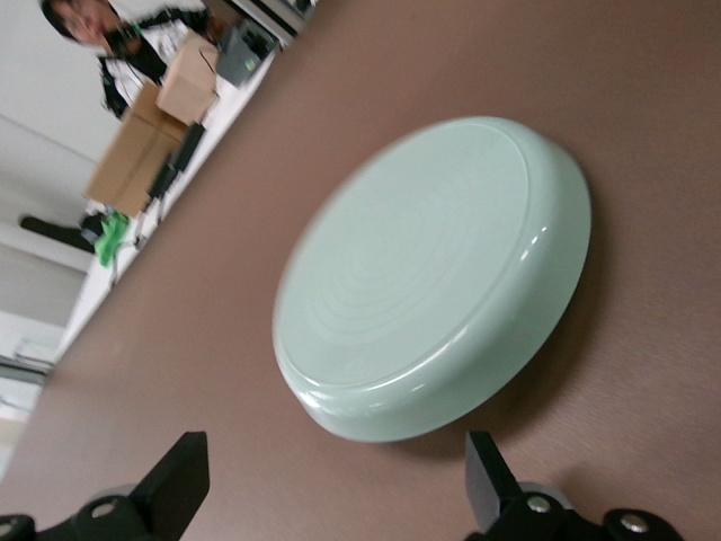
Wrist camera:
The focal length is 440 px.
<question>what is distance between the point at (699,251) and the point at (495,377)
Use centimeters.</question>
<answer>~8.2 cm</answer>
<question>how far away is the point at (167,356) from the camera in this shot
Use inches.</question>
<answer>~20.3 in</answer>
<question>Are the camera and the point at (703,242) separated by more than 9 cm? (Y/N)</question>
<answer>Y</answer>
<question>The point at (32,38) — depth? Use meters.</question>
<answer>~2.010 m</answer>
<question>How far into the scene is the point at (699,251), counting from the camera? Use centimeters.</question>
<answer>~14.8 cm</answer>
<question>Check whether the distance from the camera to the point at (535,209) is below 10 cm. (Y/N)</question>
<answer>N</answer>
